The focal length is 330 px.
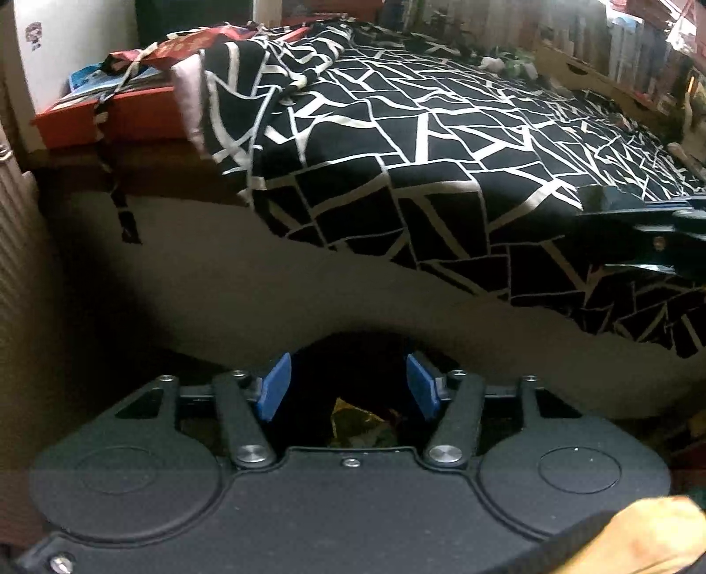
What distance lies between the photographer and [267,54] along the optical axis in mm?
260

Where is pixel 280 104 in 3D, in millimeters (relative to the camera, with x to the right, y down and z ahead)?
(-69, -172, 288)

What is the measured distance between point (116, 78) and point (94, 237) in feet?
0.748

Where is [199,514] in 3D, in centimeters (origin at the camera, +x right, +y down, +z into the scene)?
(-2.6, 4.0, 4.2)

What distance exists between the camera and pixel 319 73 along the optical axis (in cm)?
34.3

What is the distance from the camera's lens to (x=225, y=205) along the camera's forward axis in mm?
323

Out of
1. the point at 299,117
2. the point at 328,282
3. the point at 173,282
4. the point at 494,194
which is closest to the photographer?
the point at 494,194

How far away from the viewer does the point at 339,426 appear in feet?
1.628

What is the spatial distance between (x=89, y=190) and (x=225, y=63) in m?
0.245

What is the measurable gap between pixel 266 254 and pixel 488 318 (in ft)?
0.972

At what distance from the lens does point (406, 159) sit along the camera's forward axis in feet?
0.817

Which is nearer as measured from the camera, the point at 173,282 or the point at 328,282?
the point at 328,282

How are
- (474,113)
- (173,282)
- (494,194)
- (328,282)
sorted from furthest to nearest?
(173,282) → (328,282) → (474,113) → (494,194)

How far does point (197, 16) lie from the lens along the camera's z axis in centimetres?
34.0

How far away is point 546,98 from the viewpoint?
474 mm

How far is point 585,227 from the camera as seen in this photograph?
0.780 ft

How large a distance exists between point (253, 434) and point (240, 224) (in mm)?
315

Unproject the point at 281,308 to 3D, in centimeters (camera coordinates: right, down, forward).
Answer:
(-10.2, 4.2, 47.7)

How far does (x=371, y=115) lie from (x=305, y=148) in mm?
96

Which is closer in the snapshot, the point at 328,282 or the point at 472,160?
the point at 472,160

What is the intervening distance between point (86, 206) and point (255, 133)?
11.52 inches

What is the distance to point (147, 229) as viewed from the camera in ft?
1.167

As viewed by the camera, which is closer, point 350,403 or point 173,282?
point 173,282
